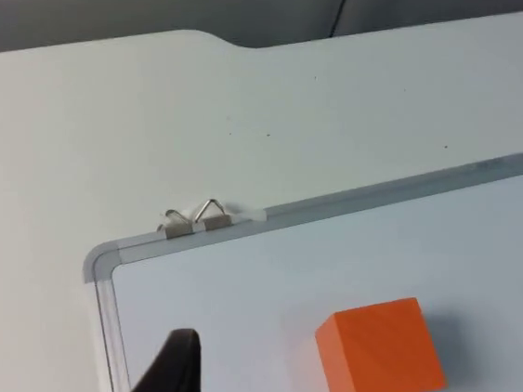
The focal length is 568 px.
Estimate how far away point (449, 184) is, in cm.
41.8
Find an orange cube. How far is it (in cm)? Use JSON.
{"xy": [379, 354], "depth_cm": 30.1}
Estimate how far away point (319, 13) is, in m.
0.547
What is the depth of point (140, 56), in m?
0.457
